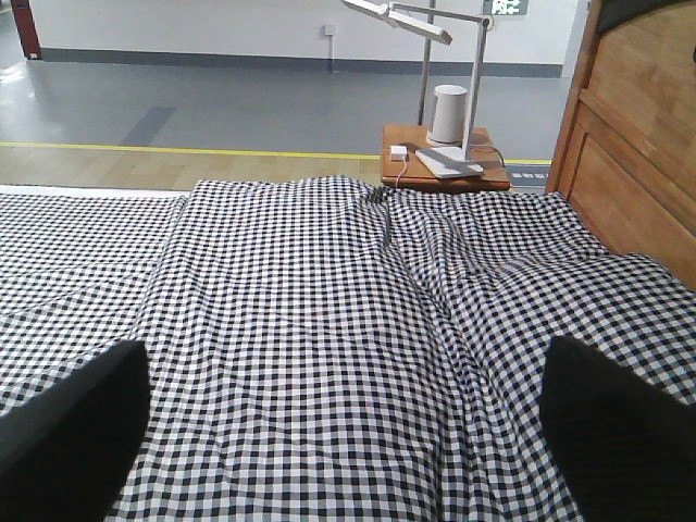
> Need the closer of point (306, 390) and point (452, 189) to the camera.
Point (306, 390).
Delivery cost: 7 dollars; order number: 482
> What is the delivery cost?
7 dollars
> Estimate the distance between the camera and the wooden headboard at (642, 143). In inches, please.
43.2 inches.
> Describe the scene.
A black-and-white checked cloth with some wrinkles fills most of the view, with dark gripper fingers at the lower left and right. Behind it, a small wooden table holds a lamp and a white cylindrical object, and a wooden panel stands on the right. Further back are a grey floor with a yellow line and a white wall.
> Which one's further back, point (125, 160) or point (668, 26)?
Point (125, 160).
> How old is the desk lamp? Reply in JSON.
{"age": null, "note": "can't tell from the photo"}
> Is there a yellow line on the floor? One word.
Yes
